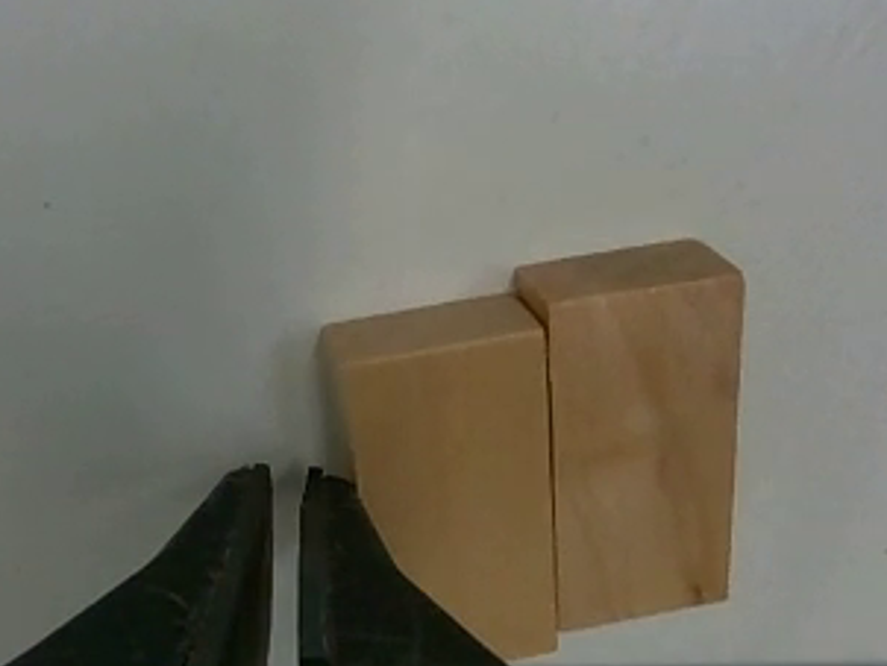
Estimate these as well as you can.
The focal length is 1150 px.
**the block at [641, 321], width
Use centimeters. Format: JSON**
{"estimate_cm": 2.4}

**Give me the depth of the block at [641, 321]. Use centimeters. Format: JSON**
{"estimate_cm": 13.9}

